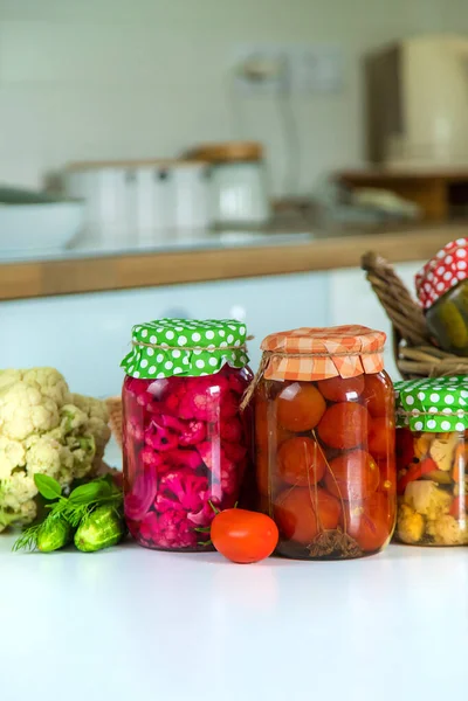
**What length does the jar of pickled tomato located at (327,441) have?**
about 6.6 inches

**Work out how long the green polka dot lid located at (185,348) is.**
about 3.5 inches

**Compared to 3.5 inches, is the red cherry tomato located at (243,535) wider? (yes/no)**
no

